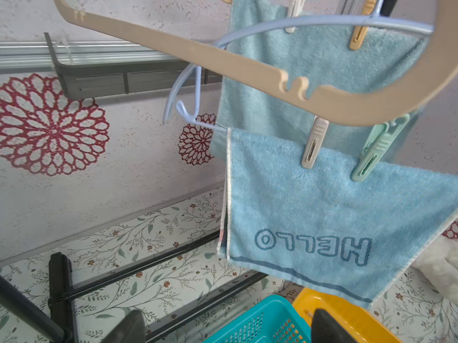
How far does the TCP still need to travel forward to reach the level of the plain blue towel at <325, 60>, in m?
0.283m
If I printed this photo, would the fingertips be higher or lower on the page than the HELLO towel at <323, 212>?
lower
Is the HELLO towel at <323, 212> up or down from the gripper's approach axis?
down
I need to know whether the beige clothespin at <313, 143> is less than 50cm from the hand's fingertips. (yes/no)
yes
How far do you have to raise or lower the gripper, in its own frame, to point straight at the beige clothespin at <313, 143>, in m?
up by 0.025m
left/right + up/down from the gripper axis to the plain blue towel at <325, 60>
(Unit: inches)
right by 5.1in / up by 4.2in
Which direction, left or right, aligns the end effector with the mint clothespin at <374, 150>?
right
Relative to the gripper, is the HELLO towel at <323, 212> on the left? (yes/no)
no
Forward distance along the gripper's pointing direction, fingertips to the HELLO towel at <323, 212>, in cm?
19.9cm
